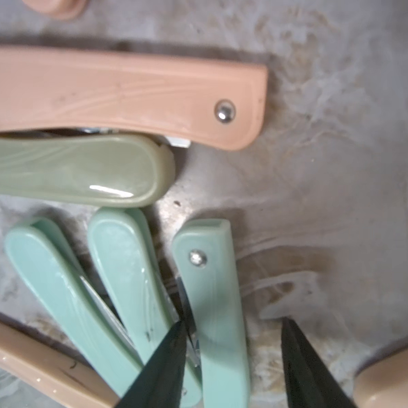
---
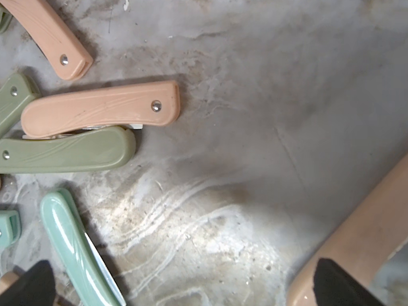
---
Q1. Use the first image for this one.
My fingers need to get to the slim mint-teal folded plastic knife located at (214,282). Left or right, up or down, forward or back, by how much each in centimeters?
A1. Left: 0.8 centimeters / up: 2.7 centimeters / back: 0.1 centimeters.

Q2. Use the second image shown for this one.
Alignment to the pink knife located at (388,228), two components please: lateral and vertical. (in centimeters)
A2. Right: 8.4 centimeters / up: 0.1 centimeters.

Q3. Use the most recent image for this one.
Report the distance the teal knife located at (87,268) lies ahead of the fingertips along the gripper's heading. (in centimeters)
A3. About 4.0 centimeters.

